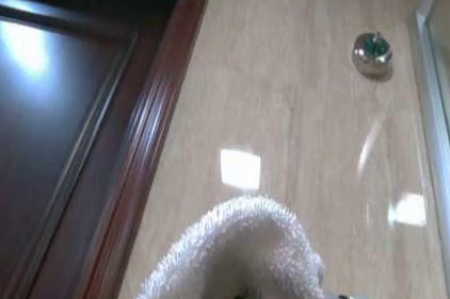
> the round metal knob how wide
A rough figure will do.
Something like 4 inches.
